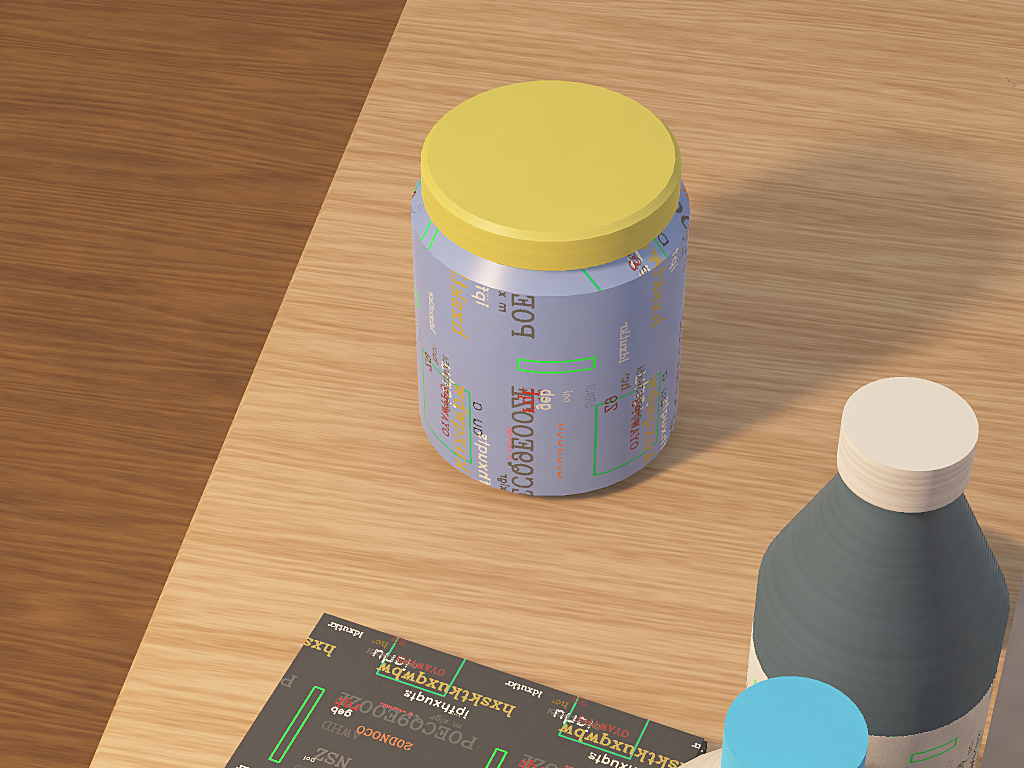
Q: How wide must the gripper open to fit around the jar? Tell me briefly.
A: 3.3 inches or so.
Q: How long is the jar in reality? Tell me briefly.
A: 5.2 inches.
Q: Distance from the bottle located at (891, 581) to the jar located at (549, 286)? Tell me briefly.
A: Around 7.6 inches, point to point.
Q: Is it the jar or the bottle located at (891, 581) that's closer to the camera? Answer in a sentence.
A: The bottle is closer.
